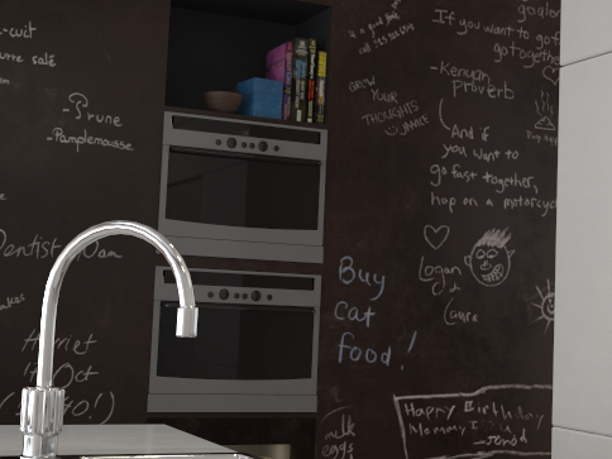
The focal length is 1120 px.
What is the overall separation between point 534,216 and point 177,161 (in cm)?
140

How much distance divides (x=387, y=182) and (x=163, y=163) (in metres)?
0.82

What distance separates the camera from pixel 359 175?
3.92 metres

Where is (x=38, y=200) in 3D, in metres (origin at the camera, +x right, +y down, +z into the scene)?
(-0.82, -0.09, 3.48)

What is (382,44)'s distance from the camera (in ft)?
13.1

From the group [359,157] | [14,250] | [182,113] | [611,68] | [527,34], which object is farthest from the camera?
[527,34]

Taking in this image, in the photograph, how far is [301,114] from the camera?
3873 millimetres

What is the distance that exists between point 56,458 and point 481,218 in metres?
2.66

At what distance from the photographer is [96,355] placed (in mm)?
3528

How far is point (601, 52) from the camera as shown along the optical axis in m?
2.72

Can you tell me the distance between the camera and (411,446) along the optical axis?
3.95 metres

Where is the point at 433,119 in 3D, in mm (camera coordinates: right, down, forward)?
(462, -400, 4052)

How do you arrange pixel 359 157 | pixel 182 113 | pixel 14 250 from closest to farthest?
pixel 14 250 < pixel 182 113 < pixel 359 157

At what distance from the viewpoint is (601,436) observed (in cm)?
263

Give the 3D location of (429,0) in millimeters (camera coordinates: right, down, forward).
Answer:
(451, -837, 4070)

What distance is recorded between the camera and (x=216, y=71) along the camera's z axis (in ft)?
13.4

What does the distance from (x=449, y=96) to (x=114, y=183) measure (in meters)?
1.29

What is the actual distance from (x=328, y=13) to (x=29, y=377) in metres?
1.60

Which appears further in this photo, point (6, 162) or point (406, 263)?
point (406, 263)

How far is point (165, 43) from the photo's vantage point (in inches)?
144

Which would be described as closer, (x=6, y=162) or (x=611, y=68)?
(x=611, y=68)

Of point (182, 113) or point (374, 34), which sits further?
point (374, 34)

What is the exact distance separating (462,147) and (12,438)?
7.65 feet
